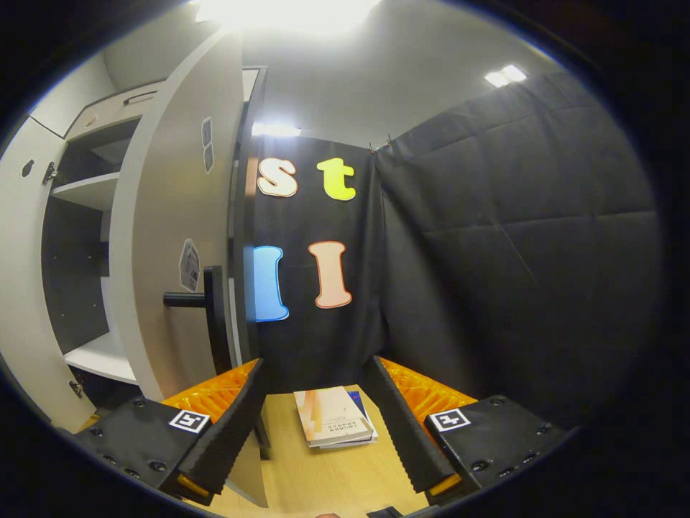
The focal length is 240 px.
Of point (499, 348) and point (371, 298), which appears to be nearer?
point (499, 348)

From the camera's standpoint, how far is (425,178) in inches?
34.09

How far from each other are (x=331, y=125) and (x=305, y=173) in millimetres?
737

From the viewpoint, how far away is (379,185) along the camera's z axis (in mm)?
1131

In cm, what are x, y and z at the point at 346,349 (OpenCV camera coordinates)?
(1.4, 45.0, 93.5)

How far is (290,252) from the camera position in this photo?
85.3 centimetres

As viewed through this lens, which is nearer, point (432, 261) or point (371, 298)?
point (432, 261)

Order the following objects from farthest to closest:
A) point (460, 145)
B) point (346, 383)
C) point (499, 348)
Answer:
point (346, 383) → point (460, 145) → point (499, 348)

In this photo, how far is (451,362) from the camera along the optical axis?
2.307 feet

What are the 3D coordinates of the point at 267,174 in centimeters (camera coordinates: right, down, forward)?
(-31.4, -40.3, 84.9)

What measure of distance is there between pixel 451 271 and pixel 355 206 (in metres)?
0.561

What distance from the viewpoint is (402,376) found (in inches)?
4.52

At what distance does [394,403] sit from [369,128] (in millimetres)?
1697

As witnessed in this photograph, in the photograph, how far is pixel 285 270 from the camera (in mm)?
828

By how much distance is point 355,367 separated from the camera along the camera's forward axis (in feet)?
3.135

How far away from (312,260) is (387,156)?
2.403ft

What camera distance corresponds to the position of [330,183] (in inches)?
40.28
